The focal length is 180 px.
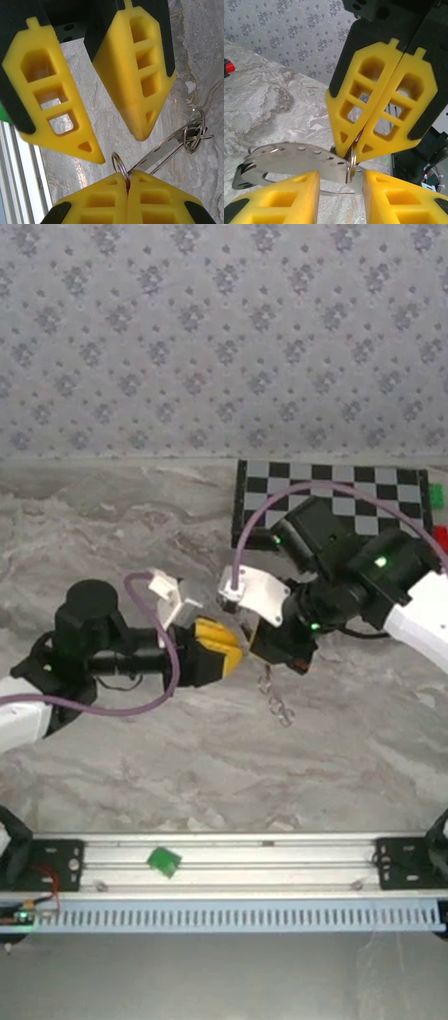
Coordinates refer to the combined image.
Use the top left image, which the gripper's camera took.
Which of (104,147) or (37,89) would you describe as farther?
(104,147)

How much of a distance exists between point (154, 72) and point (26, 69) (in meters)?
0.054

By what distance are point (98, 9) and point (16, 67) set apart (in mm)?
50

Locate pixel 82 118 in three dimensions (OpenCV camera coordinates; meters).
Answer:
(-0.012, 0.003, 0.075)

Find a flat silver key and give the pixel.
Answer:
[158,152]

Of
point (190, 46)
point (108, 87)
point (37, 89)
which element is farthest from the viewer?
point (190, 46)

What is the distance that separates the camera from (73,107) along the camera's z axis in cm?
7.3

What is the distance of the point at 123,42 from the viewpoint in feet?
0.253

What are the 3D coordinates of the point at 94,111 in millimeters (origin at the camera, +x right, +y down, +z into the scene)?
(-31, 0, 332)

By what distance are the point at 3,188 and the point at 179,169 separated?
31.7cm

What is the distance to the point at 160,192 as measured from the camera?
2.74 inches

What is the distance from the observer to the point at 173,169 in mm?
302

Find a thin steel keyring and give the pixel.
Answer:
(114, 163)

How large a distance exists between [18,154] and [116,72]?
0.323 meters

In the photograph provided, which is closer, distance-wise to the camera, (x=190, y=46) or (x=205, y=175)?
(x=205, y=175)

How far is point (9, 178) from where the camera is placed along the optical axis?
34.5 cm

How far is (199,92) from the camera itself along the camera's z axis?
0.308m

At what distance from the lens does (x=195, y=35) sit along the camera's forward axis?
318 millimetres

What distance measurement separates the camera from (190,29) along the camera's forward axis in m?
0.321
